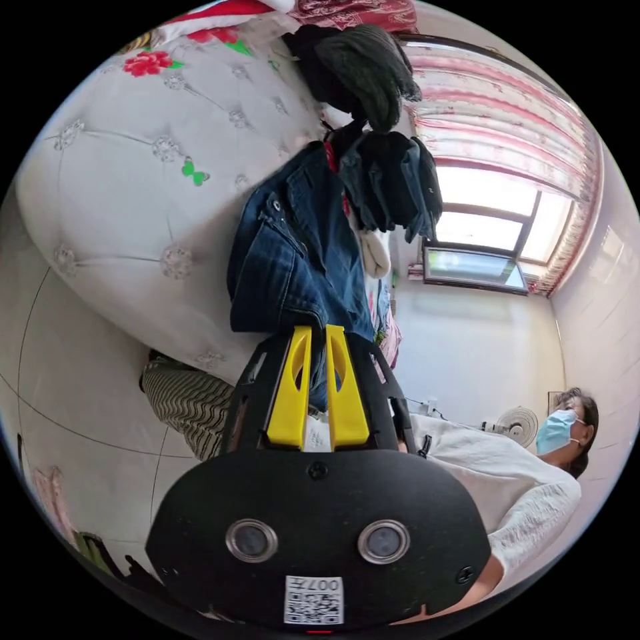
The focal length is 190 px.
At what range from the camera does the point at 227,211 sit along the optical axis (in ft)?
0.631

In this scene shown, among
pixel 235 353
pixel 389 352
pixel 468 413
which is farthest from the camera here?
pixel 468 413

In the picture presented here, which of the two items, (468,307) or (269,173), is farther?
(468,307)

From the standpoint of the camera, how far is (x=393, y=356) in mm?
1394

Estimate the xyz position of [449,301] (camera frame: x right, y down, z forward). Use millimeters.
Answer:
(1825, -333, 2306)

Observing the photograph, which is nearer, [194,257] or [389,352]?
[194,257]

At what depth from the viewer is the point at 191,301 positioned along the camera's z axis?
17.0cm

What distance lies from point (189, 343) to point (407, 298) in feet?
9.395

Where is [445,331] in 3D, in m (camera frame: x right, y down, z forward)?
(1.654, 0.088, 2.204)

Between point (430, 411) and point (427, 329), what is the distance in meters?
1.087

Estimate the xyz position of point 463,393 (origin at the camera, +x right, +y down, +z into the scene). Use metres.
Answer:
(1.708, 0.817, 1.786)

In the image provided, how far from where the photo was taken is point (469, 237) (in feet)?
6.772

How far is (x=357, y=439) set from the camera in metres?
0.061

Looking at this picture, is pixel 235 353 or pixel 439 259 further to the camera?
pixel 439 259

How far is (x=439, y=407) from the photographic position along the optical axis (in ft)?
6.076

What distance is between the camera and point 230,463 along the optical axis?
45 millimetres

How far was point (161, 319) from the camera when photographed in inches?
5.86

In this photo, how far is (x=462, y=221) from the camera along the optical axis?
1.901 metres

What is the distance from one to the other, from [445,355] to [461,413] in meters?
0.756

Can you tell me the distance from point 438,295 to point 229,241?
2875 mm

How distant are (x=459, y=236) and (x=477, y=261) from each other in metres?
0.473

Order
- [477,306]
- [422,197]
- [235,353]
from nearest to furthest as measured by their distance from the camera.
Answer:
[235,353], [422,197], [477,306]

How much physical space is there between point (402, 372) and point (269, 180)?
2.423 metres
